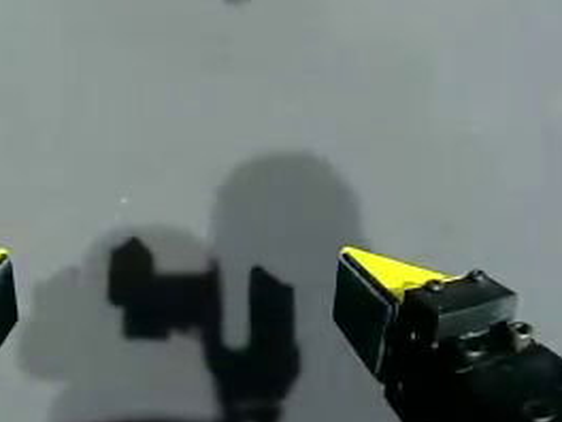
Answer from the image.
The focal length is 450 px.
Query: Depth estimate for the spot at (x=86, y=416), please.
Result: Approximately 20.2 cm.
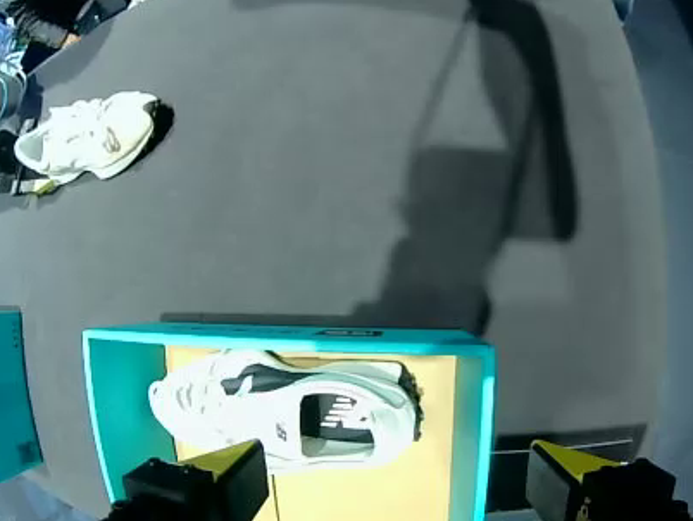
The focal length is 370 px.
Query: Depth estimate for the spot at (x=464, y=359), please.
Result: Approximately 31.4 cm.
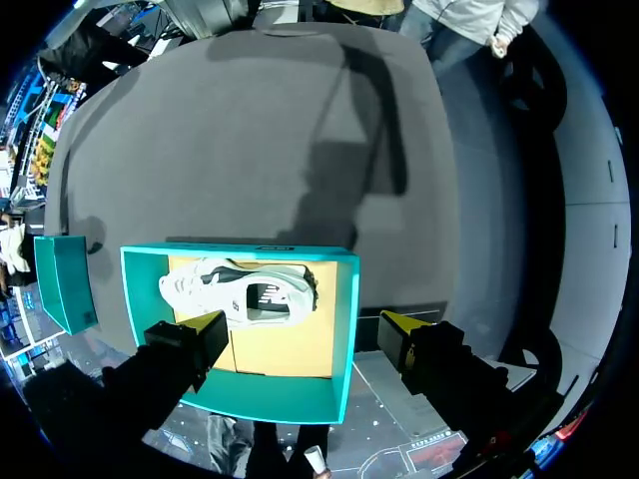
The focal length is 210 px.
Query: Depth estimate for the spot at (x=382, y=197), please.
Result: Approximately 38.3 cm.
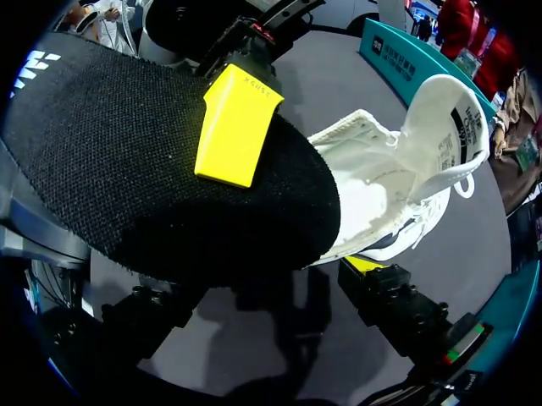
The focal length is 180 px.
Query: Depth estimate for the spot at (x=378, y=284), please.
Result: Approximately 6.6 cm.
